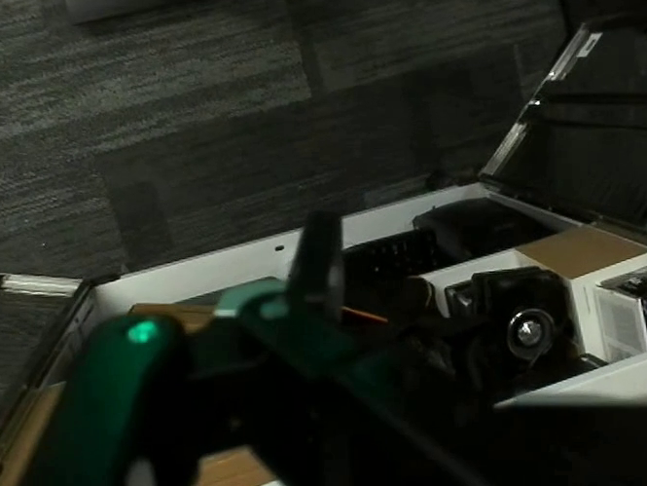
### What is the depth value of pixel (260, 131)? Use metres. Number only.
1.65

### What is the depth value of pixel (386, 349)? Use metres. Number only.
0.10

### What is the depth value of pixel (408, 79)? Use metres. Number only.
1.63

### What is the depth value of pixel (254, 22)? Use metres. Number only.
1.61

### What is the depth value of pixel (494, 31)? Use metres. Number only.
1.63

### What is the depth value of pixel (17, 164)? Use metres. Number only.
1.73

